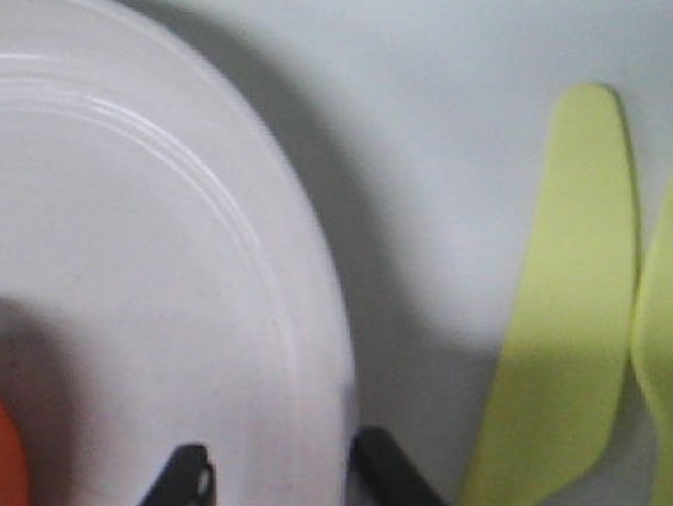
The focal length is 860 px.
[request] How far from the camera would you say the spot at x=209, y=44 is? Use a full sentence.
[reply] The camera is separated from the spot at x=209, y=44 by 0.200 m.
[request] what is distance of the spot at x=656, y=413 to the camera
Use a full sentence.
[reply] The range from the camera to the spot at x=656, y=413 is 0.156 m.
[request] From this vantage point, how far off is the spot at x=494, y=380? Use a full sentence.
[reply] The distance from the camera to the spot at x=494, y=380 comes out to 0.166 m.
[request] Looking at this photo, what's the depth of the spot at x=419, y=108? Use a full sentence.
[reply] The z-distance from the camera to the spot at x=419, y=108 is 0.184 m.
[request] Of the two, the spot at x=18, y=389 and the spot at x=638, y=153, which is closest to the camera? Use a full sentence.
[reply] Comparing the spot at x=18, y=389 with the spot at x=638, y=153, the nearer to the camera is the spot at x=638, y=153.
